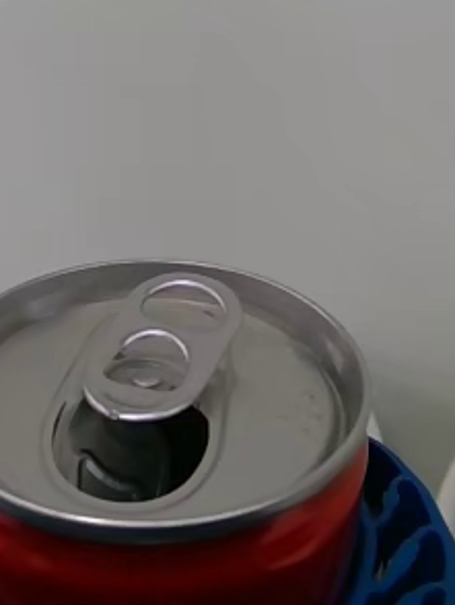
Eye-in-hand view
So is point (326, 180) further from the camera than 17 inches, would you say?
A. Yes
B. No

B.

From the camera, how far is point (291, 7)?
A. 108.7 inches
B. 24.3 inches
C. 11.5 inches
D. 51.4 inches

C.

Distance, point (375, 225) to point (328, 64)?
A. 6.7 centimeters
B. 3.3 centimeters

A.

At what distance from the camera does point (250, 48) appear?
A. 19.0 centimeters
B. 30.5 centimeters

B.

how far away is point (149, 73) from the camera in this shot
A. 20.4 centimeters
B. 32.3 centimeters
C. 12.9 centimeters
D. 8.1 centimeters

B.

